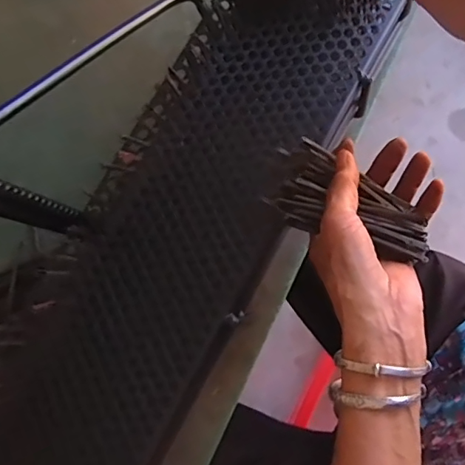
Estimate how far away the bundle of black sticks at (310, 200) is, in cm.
35.9
